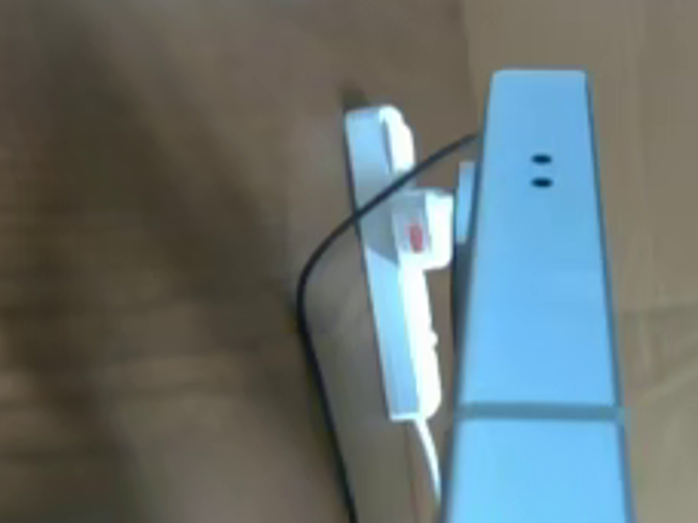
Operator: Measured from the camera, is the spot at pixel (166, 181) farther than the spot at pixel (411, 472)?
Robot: No
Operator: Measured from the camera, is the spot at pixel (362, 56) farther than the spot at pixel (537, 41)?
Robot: No
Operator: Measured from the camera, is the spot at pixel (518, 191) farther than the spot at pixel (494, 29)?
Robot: No
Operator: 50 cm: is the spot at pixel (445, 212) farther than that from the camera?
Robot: Yes
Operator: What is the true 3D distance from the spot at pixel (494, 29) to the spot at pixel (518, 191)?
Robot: 98.8 cm
